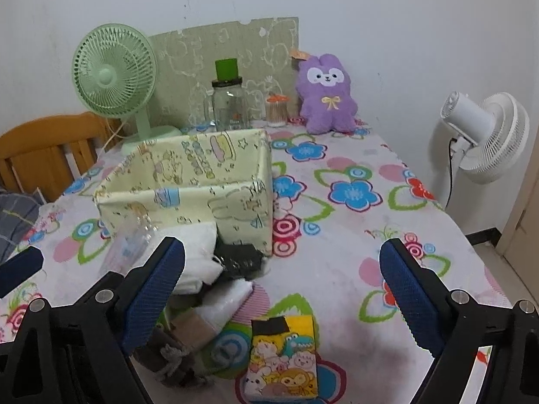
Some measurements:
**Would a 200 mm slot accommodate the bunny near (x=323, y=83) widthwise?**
Yes

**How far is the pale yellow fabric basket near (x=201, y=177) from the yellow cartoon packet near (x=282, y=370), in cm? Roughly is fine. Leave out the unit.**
30

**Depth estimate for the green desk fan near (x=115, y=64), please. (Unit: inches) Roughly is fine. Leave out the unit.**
17

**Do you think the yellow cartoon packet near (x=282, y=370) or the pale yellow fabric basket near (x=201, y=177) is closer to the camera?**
yellow cartoon packet

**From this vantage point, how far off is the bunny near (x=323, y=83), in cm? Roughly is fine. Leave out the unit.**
60

